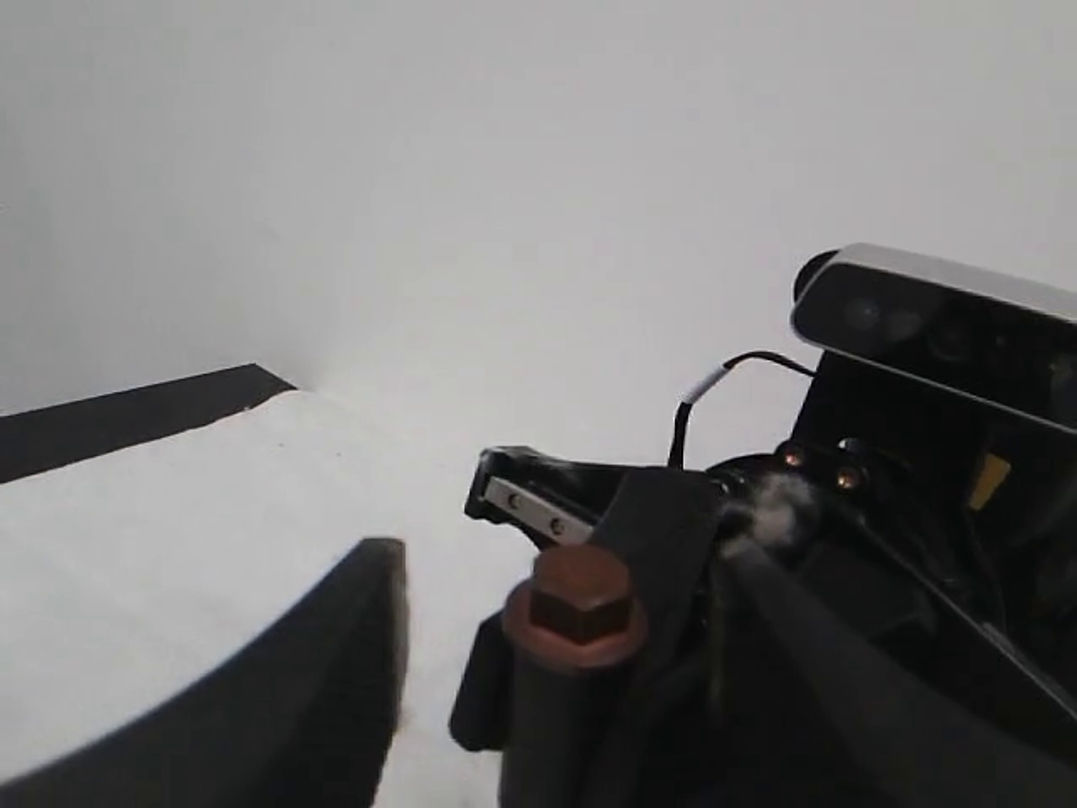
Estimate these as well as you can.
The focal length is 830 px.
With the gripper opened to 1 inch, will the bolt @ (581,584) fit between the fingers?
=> yes
